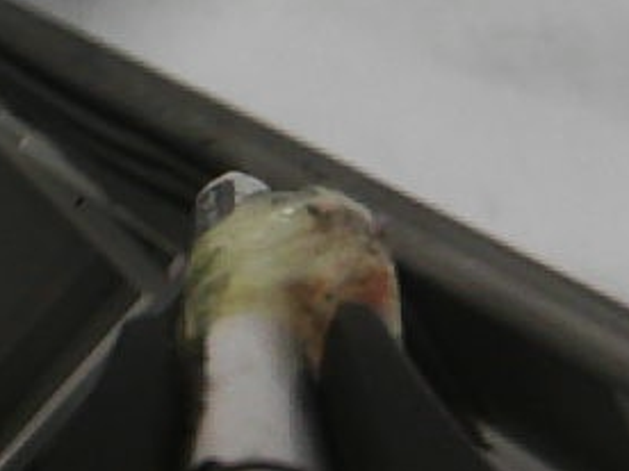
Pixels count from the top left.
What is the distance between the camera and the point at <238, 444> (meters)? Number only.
0.091
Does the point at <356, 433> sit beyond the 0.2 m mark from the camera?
Nope.
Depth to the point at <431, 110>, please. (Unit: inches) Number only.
11.4
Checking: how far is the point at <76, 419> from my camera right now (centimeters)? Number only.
9.1
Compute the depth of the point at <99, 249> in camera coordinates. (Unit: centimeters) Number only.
134.2
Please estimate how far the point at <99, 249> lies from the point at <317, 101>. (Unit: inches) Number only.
41.5
